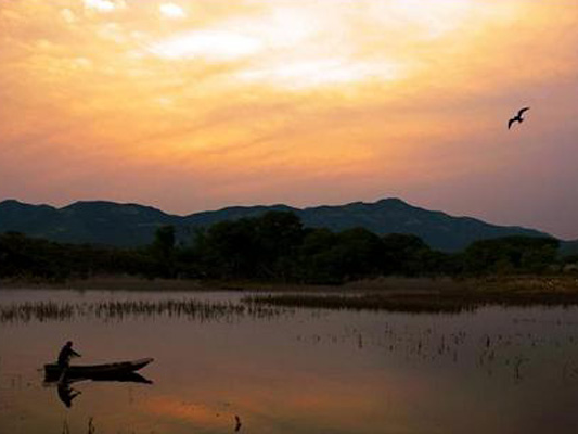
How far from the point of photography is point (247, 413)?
18.7 m

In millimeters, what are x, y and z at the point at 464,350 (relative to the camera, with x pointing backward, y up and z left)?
(-29881, -5691, -7462)

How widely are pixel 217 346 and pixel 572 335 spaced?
1745 centimetres

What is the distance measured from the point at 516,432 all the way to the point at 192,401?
879 cm

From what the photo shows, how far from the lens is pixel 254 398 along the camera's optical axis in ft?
68.2

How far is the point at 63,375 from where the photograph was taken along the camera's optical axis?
21834 mm

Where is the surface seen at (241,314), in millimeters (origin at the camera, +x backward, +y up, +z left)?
(-46079, -6351, 3119)

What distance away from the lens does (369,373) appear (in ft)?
81.6

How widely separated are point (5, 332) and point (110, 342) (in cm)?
609

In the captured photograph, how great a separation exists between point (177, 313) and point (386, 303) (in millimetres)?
17980

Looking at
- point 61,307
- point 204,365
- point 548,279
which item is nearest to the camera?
point 204,365

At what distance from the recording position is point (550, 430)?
56.7 ft

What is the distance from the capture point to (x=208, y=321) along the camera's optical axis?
41713 millimetres

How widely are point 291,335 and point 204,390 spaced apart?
1380 centimetres

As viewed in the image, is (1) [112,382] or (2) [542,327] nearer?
(1) [112,382]

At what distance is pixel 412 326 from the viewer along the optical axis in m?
39.6

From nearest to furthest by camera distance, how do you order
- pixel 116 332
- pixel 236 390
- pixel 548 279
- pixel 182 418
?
1. pixel 182 418
2. pixel 236 390
3. pixel 116 332
4. pixel 548 279

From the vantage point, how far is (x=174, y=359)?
2782cm

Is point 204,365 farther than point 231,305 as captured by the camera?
No

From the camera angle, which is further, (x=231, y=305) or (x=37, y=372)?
(x=231, y=305)

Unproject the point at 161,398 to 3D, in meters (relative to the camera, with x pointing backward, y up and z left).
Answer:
(-20.36, -5.25, 3.70)

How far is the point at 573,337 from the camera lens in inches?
1332

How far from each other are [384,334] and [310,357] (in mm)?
8017
